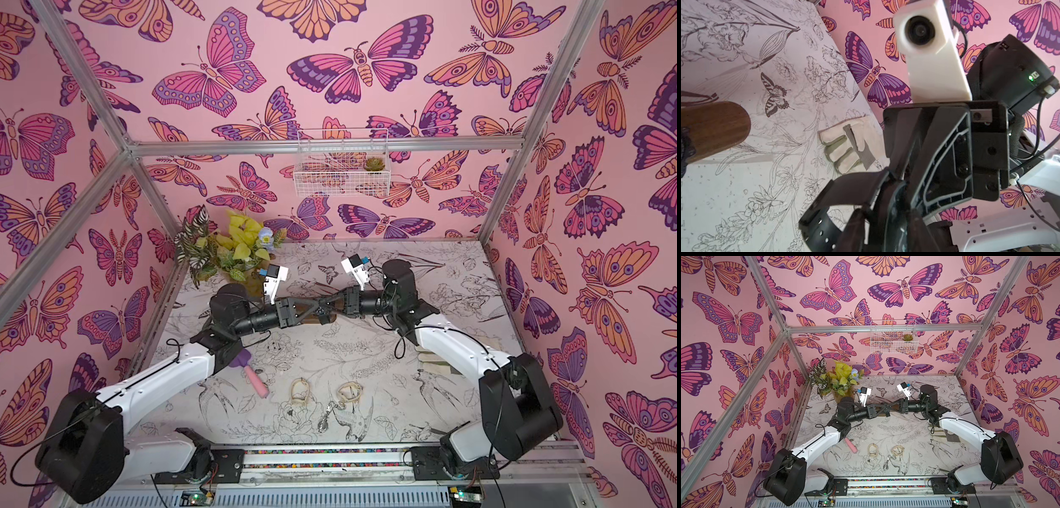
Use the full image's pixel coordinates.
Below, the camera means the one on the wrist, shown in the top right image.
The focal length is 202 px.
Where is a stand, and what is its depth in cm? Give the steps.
Pixel: (711, 129)
Edges: (704, 104), (722, 150)
Size in pixels = √((722 − 704)² + (150 − 104)²) = 49 px
Real size ≈ 4.8 cm
Distance = focal length × real size ÷ size in pixels = 202 × 4.8 ÷ 49 = 19.8 cm
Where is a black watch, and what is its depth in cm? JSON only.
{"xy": [894, 228], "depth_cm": 8.6}
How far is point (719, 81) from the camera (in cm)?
32.0
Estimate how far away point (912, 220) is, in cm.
8.4
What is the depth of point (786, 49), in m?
0.49
